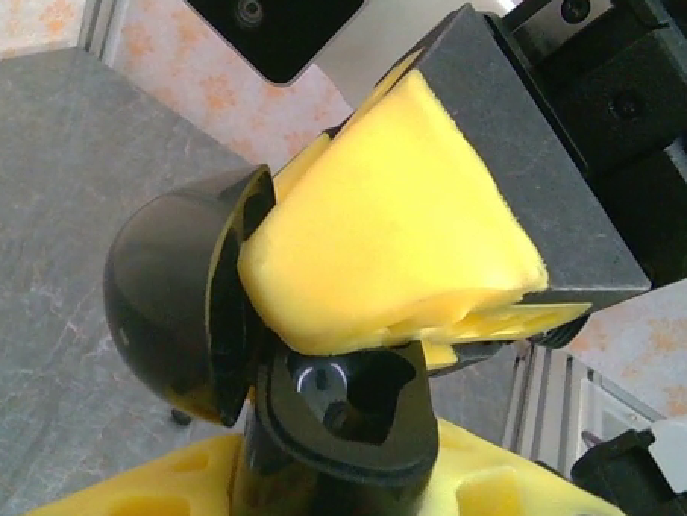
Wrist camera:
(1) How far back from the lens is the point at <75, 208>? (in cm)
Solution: 55.4 cm, roughly.
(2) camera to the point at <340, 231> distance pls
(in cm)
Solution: 7.6 cm or so.
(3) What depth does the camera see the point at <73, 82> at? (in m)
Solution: I'd estimate 0.709 m.
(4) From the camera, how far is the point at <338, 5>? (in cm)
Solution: It's about 14.1 cm away.
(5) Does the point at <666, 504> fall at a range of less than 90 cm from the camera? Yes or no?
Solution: Yes
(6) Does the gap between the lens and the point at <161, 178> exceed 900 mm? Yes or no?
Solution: No
